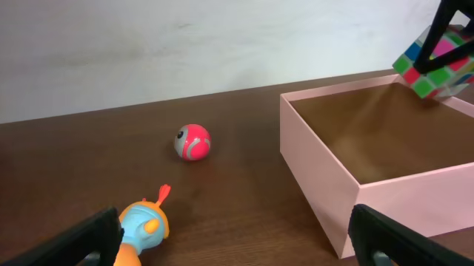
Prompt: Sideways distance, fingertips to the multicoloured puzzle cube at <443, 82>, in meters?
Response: Right: 0.213 m

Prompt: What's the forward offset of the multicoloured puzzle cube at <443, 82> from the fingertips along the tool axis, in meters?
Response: 0.175 m

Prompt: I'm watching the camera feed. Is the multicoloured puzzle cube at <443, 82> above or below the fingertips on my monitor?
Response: Above

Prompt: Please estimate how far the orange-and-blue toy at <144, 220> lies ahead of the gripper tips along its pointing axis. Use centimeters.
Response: 11.2 cm

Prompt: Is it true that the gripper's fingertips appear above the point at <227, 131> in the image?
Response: No

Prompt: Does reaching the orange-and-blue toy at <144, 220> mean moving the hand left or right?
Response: Left

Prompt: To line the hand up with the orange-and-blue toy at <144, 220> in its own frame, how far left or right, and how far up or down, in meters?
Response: Left: 0.097 m / down: 0.118 m

